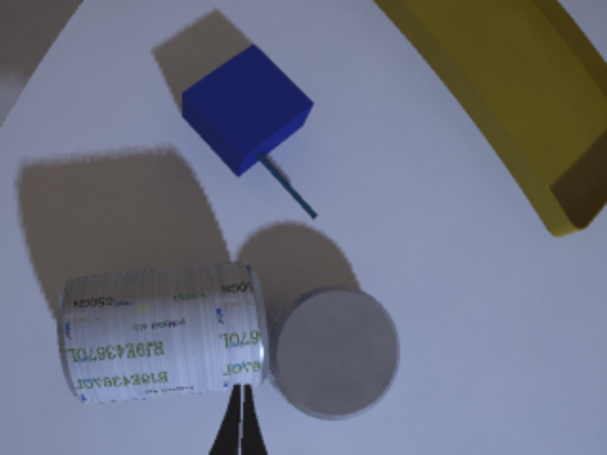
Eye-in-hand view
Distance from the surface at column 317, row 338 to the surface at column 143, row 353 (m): 0.11
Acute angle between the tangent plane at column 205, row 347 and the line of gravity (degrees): 73
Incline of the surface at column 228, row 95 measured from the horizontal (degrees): 0
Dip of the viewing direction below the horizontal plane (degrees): 71
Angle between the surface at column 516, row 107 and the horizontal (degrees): 0
